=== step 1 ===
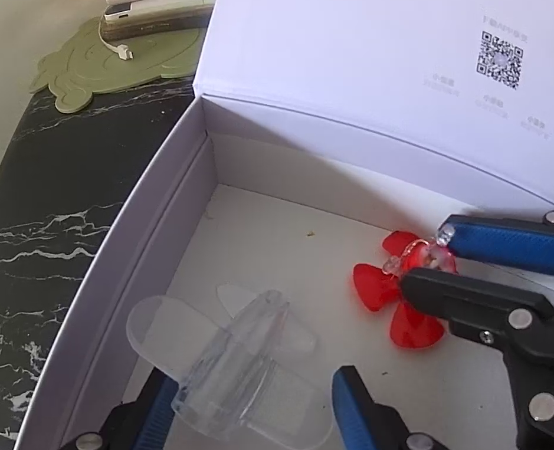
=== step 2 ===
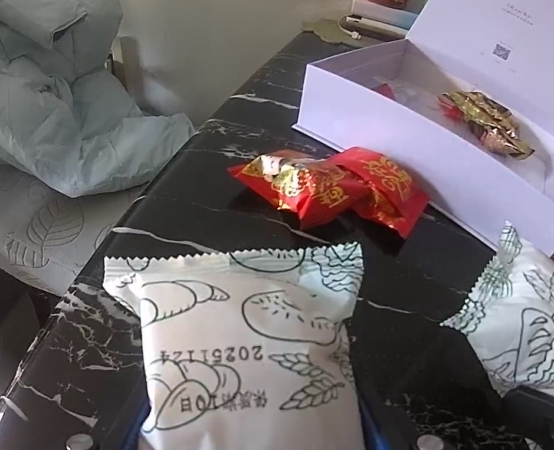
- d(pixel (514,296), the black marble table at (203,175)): 20cm
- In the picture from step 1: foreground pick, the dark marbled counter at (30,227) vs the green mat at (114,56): the dark marbled counter
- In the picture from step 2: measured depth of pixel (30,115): 47cm
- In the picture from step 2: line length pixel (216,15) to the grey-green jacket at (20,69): 40cm
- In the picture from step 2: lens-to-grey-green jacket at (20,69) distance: 47cm
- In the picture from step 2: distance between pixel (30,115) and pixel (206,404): 59cm
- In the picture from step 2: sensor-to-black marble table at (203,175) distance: 24cm
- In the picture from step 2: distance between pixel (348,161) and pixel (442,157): 7cm
